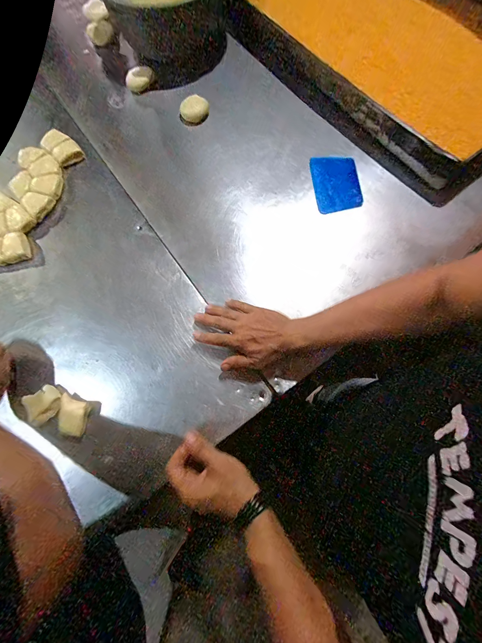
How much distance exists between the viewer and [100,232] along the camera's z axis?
56.5 centimetres

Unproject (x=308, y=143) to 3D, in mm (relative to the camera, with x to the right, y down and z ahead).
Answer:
(146, -385, 613)

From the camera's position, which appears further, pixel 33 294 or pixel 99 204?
pixel 99 204

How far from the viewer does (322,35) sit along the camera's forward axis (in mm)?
710

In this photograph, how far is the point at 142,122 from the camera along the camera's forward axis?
65.0cm

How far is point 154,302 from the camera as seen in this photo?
1.695 ft

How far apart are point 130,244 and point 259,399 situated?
38.5cm

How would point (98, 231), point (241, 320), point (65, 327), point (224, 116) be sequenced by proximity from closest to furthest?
point (241, 320), point (65, 327), point (98, 231), point (224, 116)

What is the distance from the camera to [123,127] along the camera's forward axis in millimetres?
649

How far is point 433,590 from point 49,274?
65.5 centimetres

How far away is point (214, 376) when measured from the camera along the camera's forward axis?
1.577ft

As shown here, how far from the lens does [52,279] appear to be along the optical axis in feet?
1.765

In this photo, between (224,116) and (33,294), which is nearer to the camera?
(33,294)

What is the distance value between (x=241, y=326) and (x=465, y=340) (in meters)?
0.287

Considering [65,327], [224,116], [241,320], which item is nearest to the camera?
[241,320]

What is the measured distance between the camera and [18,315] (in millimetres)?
524

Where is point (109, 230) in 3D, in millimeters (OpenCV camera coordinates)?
(-262, -182, 567)

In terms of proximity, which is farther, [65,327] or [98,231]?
[98,231]

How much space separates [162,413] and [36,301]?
325 mm

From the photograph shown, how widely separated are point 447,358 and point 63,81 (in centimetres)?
98.4

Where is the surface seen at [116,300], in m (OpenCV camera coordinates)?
(-0.229, -0.038, 0.520)

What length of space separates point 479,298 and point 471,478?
0.199 meters

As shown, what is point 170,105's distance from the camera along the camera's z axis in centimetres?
65.3
